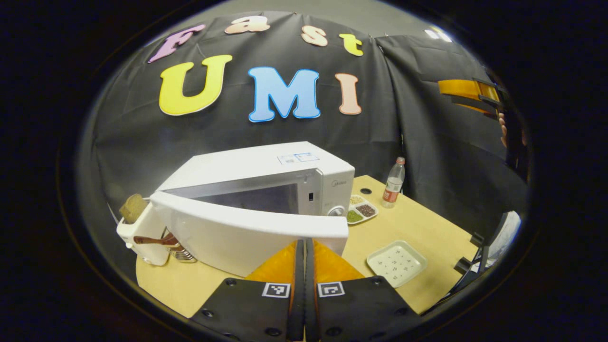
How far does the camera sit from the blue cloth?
not visible

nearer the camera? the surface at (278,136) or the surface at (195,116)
the surface at (195,116)

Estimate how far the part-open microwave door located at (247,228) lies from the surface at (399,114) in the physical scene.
~105.2 centimetres

